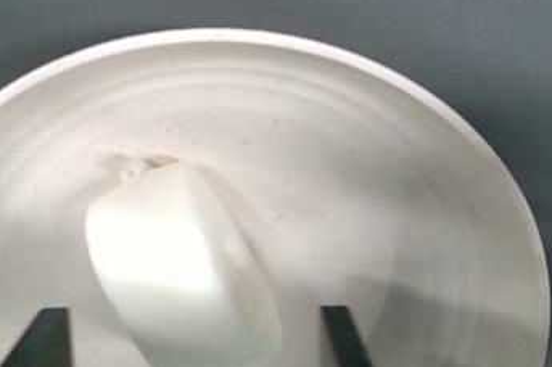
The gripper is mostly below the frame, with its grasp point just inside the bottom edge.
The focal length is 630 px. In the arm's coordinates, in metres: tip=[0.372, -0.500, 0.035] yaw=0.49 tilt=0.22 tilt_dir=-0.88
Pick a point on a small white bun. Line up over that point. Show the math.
Small white bun: pixel (182, 277)
Spot straight below the gripper: (196, 350)
Error right in the picture ≈ -0.003 m
Error up in the picture ≈ 0.021 m
Picture right, in the arm's axes = (cos(yaw), sin(yaw)) = (cos(0.49), sin(0.49)) = (0.882, 0.471)
Picture up, in the arm's axes = (-sin(yaw), cos(yaw)) = (-0.471, 0.882)
Move = error right * picture right + error up * picture up = -0.003 * (0.882, 0.471) + 0.021 * (-0.471, 0.882) = (-0.013, 0.017) m
Goal = tip + move = (0.372, -0.500) + (-0.013, 0.017) = (0.359, -0.483) m
Distance to move = sqrt((-0.013)^2 + 0.017^2) = 0.021 m
Lined up before moving (within 0.02 m)? 0.021 >= 0.02, so no
